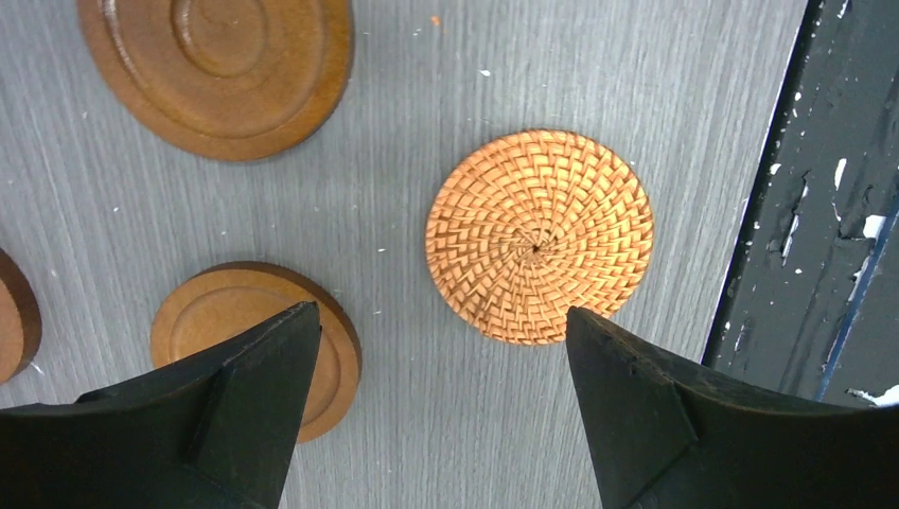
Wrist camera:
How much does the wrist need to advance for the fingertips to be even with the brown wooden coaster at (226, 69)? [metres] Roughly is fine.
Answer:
Around 0.10 metres forward.
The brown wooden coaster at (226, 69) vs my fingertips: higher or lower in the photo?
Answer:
The brown wooden coaster at (226, 69) is higher in the photo.
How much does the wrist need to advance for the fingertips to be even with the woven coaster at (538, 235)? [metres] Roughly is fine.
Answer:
Around 0.06 metres forward.
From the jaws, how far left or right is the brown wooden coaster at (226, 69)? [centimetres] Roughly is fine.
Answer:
It comes to 9 centimetres left.
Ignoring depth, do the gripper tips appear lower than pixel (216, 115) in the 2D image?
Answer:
Yes.
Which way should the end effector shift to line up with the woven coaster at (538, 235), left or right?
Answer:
For the woven coaster at (538, 235), it's right.
